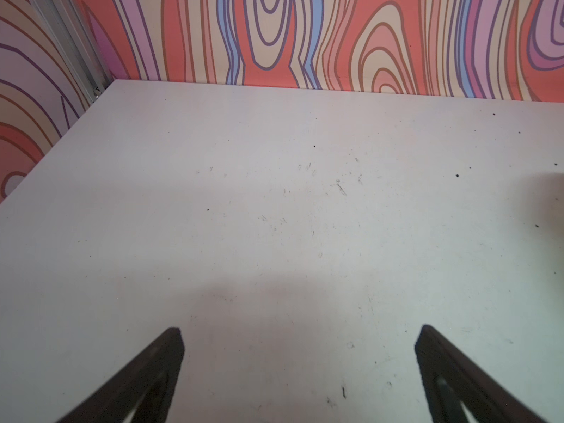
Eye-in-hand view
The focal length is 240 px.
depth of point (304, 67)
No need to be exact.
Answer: 0.39 m
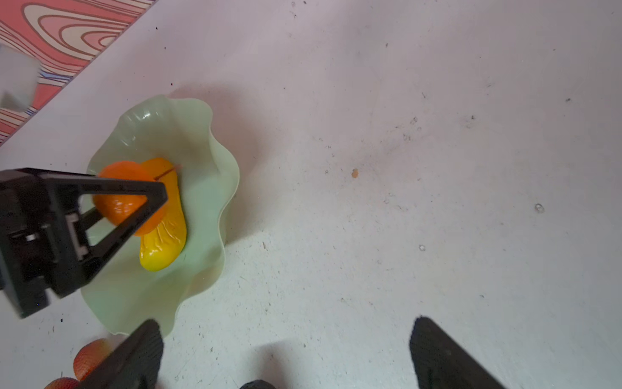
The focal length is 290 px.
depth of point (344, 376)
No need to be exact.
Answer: 0.25 m
